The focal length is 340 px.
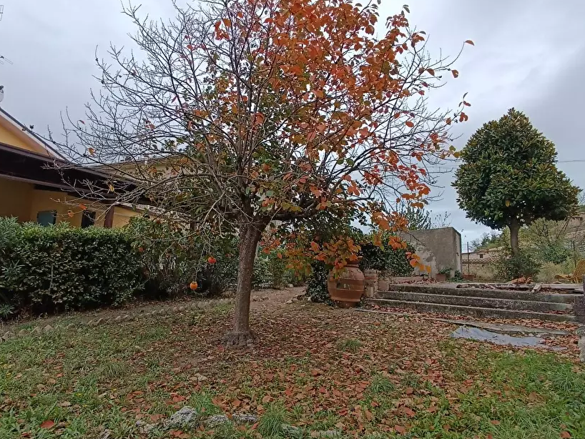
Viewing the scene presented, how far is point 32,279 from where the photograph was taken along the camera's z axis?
6.24m

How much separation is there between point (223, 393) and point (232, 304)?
5.00 metres

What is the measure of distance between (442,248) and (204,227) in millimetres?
10219

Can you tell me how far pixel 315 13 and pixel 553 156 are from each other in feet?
34.4

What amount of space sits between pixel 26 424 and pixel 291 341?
3222mm

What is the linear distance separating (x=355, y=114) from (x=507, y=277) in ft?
32.7

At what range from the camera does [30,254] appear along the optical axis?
6213mm

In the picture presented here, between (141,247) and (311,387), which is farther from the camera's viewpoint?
(141,247)

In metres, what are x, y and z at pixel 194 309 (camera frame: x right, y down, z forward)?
(-2.20, 2.01, 7.65)

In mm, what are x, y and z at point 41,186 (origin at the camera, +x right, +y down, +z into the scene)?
(-8048, -1062, 10851)

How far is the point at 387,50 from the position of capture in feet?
13.5

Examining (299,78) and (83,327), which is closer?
(299,78)

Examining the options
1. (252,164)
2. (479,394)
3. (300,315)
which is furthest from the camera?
(300,315)

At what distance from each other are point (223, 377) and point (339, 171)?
2738mm

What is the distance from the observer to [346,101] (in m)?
4.24

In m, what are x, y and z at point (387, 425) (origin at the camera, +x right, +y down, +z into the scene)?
(0.74, 1.59, 2.68)

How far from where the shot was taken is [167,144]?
191 inches

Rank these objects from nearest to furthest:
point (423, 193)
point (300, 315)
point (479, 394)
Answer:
point (479, 394)
point (423, 193)
point (300, 315)

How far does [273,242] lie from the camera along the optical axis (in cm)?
620

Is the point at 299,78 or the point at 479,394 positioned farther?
the point at 299,78

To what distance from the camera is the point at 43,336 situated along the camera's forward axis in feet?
16.4

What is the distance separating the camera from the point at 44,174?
911 centimetres

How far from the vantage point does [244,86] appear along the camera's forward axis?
4.53 metres
